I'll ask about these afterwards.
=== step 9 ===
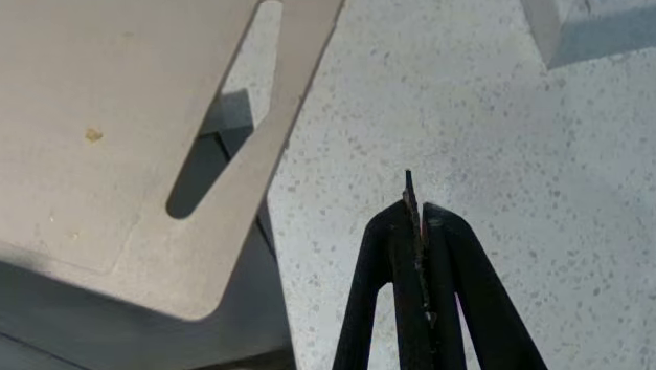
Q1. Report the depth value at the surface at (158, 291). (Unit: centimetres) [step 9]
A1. 34.5

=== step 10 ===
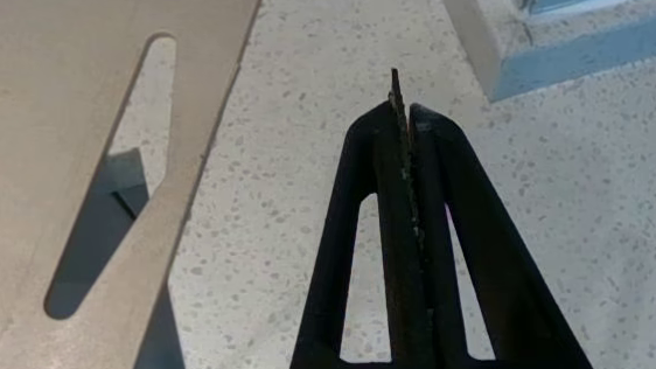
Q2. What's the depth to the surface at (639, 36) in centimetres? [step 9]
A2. 38.4

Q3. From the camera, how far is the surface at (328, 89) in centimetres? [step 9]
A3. 39.6

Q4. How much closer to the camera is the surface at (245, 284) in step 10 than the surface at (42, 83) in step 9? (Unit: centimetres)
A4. 6.2

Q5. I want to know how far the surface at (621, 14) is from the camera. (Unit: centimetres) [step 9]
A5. 36.2

